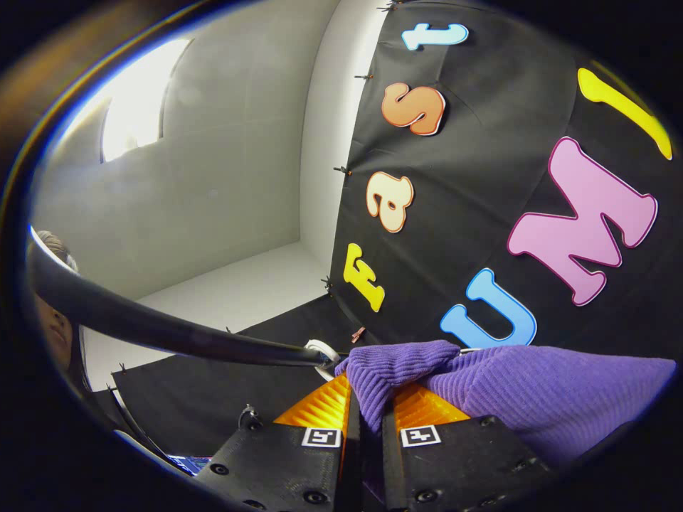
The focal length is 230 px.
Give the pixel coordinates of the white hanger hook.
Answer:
[316, 344]

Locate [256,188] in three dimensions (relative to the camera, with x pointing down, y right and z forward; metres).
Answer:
(-0.703, -0.793, 1.913)

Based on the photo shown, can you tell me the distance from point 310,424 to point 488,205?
54.3cm

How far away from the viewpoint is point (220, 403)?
96.0 centimetres

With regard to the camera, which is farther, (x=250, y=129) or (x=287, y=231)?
(x=287, y=231)

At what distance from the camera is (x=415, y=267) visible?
2.309 ft

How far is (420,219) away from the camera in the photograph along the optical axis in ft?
2.08

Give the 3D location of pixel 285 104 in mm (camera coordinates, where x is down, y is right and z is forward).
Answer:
(-1432, -514, 1460)

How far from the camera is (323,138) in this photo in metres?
1.48

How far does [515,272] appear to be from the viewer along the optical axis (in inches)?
15.83

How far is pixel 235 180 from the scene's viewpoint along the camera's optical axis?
174.8 centimetres

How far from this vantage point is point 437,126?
1.554 ft

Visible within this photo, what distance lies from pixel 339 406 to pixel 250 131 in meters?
2.02

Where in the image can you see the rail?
[159,331]

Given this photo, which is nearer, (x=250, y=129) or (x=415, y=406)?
(x=415, y=406)

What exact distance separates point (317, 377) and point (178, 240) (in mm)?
1804

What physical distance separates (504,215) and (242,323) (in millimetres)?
1976

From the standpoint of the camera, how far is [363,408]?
87 millimetres

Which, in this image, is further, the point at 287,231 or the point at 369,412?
the point at 287,231
